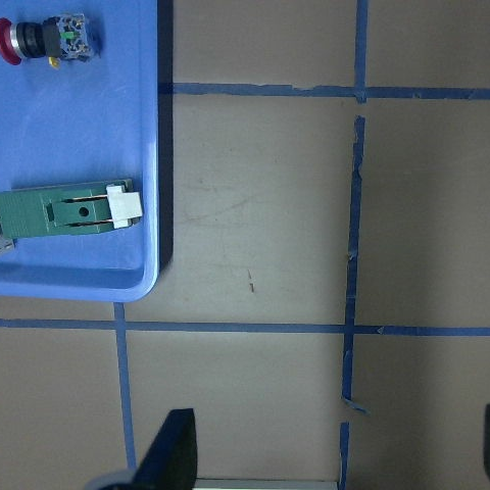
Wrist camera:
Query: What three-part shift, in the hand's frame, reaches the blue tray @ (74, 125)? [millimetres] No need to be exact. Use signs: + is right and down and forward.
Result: (-228, -139, +302)
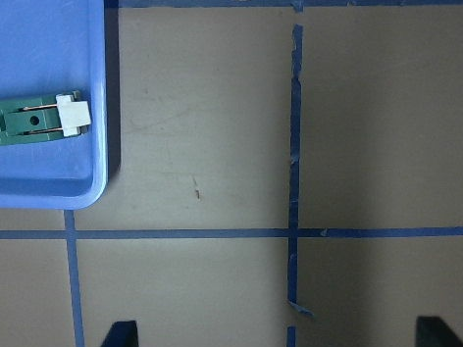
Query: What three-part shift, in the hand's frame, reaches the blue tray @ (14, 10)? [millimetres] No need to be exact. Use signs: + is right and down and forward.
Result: (-232, -176, +301)
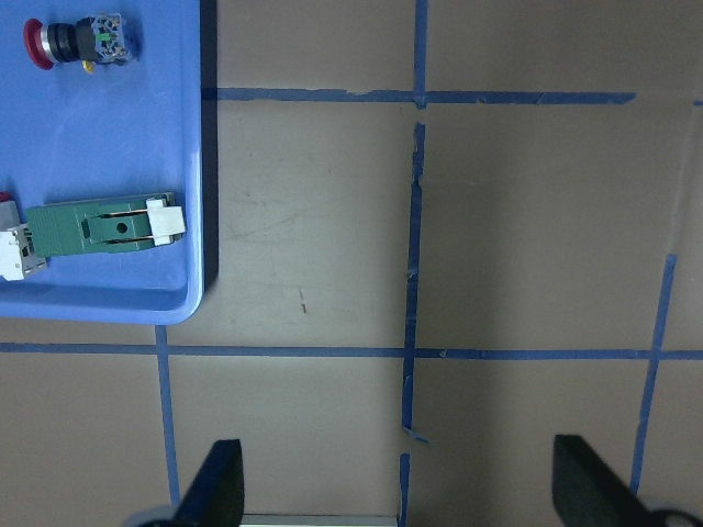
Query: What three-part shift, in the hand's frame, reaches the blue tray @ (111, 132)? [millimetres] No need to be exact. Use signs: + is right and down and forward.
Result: (-227, -141, +300)
